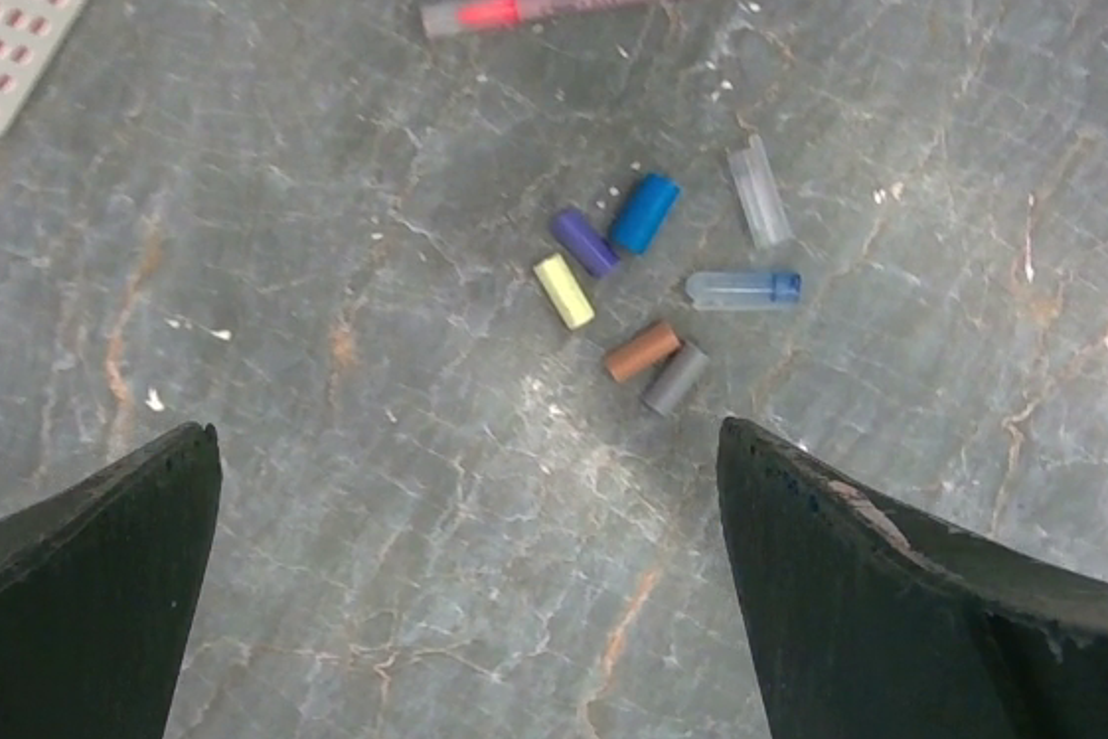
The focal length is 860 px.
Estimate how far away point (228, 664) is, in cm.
40.7
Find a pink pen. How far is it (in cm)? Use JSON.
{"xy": [506, 10], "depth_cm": 34.2}
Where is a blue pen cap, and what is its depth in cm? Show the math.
Location: (650, 200)
Endpoints: (624, 247), (665, 178)
Size in pixels = sqrt((665 - 624)^2 + (247 - 178)^2) = 80 px
Physical size ≈ 3.2 cm
Distance = focal length * physical size / size in pixels = 860 * 3.2 / 80 = 34.4 cm
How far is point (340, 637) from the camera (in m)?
0.396
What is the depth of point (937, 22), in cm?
32.6
